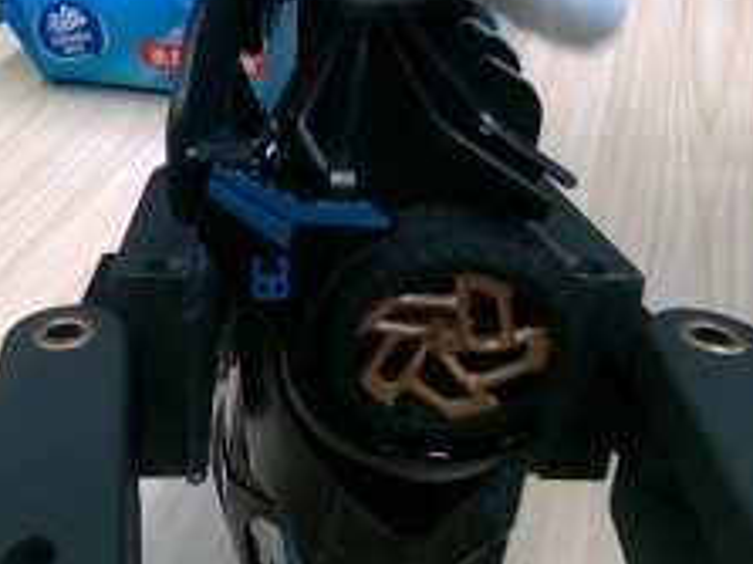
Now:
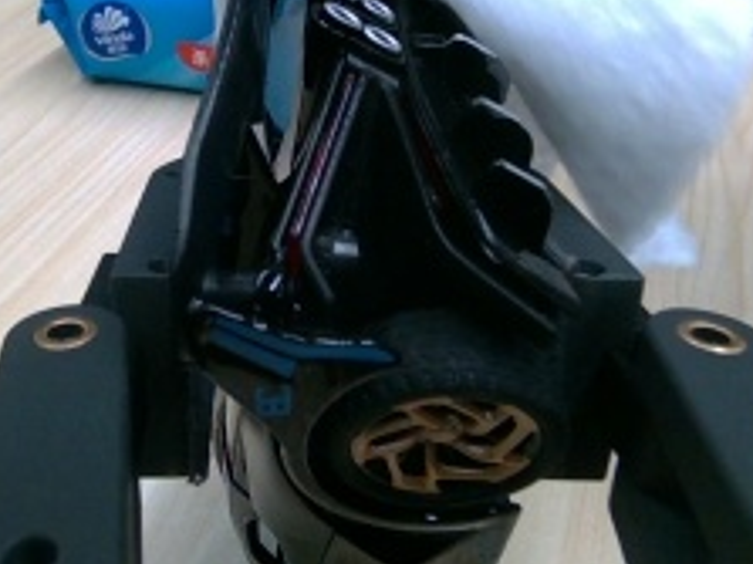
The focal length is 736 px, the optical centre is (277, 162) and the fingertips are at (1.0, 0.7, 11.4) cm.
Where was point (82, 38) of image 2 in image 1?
[38, 39]
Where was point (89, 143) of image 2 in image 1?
[48, 146]
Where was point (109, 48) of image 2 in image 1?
[66, 49]
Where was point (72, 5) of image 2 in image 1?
[27, 5]
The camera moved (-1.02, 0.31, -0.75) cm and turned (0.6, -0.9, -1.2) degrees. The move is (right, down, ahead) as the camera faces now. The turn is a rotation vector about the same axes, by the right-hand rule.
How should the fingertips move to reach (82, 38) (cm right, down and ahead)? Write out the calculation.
Same point in image 1: (38, 39)
Lens distortion: small
Without the rotation = (38, 39) rotated by (-0.6, 0.9, 1.2) degrees = (54, 43)
Parallax in x = 54 - 82 = -28 px
Pixels from centre = 54 - 277 = -223 px
Depth = (focal length * move right - pixels from centre * move ahead) / parallax = (736 * (-1.02) - (-223) * (-0.75)) / (-28) = (-750.72 - 167.25) / (-28) = -917.97 / (-28) = 32.8 cm
Right of the camera = (x - centre x) * depth / focal length = (82 - 277) * 32.8 / 736 = -8.7 cm
Down from the camera = (y - centre y) * depth / focal length = (38 - 162) * 32.8 / 736 = -5.5 cm
Offset = (right, down, depth) - fingertips = (-8.7, -5.5, 32.8) - (1.0, 0.7, 11.4) = (-9.7, -6.2, 21.4) cm
Between the fingers? no
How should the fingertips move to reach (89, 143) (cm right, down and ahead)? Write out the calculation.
Same point in image 1: (48, 146)
Lens distortion: small
Without the rotation = (48, 146) rotated by (-0.6, 0.9, 1.2) degrees = (61, 149)
Parallax in x = 61 - 89 = -28 px
Pixels from centre = 61 - 277 = -216 px
Depth = (focal length * move right - pixels from centre * move ahead) / parallax = (736 * (-1.02) - (-216) * (-0.75)) / (-28) = (-750.72 - 162) / (-28) = -912.72 / (-28) = 32.6 cm
Right of the camera = (x - centre x) * depth / focal length = (89 - 277) * 32.6 / 736 = -8.3 cm
Down from the camera = (y - centre y) * depth / focal length = (143 - 162) * 32.6 / 736 = -0.8 cm
Offset = (right, down, depth) - fingertips = (-8.3, -0.8, 32.6) - (1.0, 0.7, 11.4) = (-9.3, -1.5, 21.2) cm
Between the fingers? no
